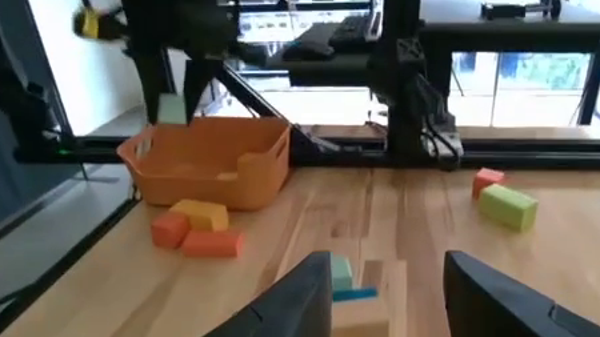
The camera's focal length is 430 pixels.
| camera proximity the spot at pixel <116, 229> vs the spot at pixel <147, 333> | the spot at pixel <147, 333> |
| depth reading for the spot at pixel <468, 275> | 84 mm |
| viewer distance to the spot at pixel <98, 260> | 497 mm |
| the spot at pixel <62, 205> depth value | 2395 mm |
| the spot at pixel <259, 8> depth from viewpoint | 3144 mm |
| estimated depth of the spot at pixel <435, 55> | 932 mm |
